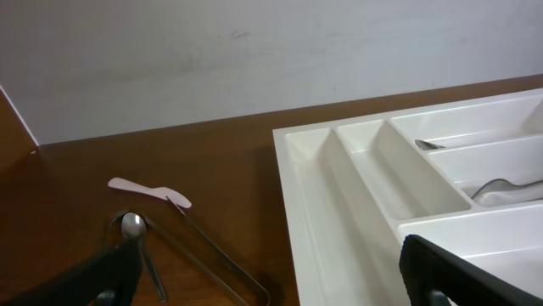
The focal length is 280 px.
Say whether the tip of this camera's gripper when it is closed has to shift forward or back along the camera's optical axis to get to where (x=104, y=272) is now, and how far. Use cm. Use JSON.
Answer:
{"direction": "back", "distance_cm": 1.9}

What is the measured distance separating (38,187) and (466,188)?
679mm

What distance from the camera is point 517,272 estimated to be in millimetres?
246

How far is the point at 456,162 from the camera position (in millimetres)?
341

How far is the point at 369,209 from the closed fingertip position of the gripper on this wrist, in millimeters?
223

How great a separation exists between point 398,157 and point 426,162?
0.189ft

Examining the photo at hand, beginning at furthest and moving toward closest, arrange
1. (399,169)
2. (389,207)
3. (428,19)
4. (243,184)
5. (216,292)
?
(428,19)
(243,184)
(399,169)
(389,207)
(216,292)

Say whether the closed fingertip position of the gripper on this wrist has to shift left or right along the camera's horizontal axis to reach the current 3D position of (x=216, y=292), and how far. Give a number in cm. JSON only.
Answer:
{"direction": "left", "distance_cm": 5.4}

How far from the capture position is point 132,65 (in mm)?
566

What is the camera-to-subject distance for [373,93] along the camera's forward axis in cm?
61.3

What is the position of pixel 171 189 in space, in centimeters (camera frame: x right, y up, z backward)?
(-15.7, -5.6, -42.8)

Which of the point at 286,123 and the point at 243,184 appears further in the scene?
the point at 286,123

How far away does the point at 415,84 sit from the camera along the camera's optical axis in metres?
0.605

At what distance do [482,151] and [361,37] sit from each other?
0.327m

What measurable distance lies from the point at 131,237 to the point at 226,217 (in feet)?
0.400

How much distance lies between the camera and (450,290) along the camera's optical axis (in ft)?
0.229

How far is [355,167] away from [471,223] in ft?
0.415

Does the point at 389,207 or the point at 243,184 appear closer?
the point at 389,207

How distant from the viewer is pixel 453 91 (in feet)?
1.914

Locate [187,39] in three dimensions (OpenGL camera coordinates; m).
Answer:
(-0.169, 0.227, -0.546)

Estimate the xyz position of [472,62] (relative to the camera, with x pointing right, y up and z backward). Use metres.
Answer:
(0.427, 0.195, -0.584)

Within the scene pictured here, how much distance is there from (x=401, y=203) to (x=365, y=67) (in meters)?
0.349

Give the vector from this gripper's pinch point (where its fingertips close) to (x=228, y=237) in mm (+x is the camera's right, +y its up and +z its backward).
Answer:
(-52, -67, -235)

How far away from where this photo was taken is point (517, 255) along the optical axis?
25.9 cm

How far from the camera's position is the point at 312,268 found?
22.6 centimetres

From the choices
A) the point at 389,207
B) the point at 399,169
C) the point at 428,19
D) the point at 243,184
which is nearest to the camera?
the point at 389,207
